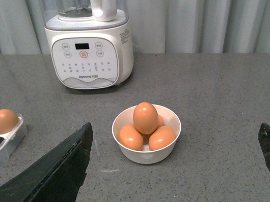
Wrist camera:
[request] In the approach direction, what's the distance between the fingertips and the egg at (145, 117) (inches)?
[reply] 7.2in
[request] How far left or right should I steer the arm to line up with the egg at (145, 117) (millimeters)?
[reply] left 25mm
